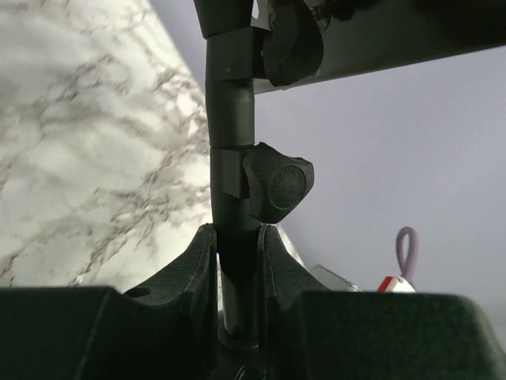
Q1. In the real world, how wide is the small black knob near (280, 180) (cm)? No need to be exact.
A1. About 2 cm

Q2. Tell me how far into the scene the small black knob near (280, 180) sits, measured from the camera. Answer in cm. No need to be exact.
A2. About 10 cm

